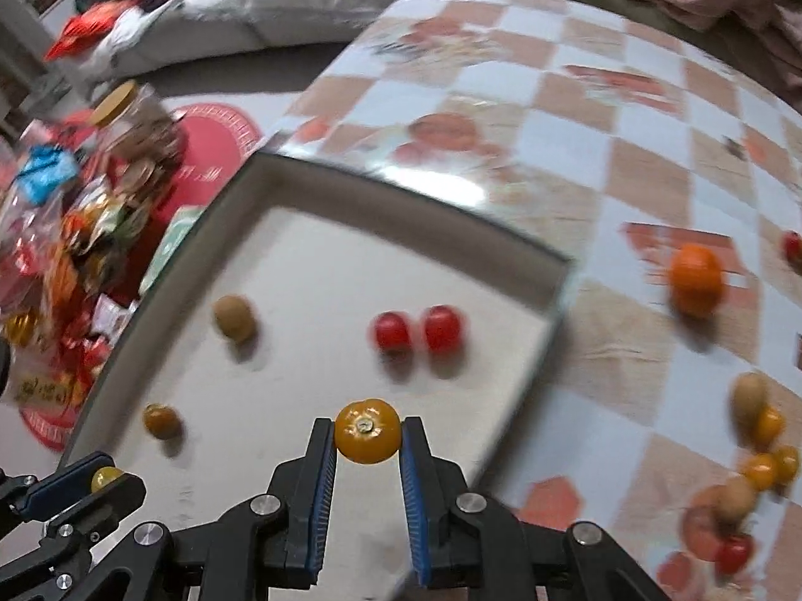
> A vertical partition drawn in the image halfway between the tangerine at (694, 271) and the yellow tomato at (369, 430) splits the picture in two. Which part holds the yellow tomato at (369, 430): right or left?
left
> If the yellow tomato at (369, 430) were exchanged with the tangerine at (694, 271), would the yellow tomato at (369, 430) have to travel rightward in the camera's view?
yes
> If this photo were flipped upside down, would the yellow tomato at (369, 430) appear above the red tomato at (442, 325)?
yes
